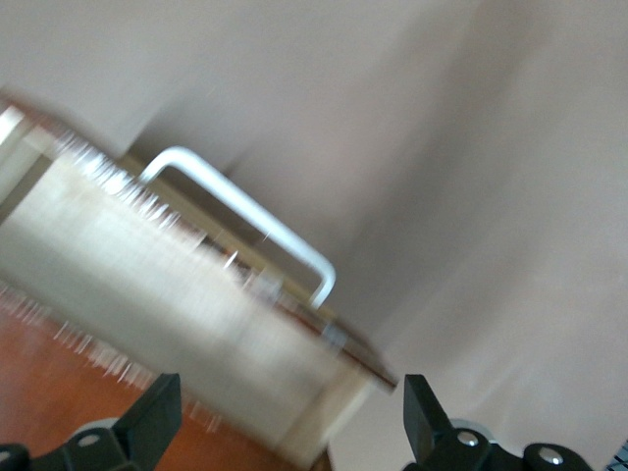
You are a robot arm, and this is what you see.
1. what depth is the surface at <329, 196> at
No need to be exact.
45 cm
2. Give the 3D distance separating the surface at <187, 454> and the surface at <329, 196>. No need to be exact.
29 cm
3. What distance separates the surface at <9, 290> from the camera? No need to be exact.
22 cm
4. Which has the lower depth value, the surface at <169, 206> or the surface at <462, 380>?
The surface at <169, 206>
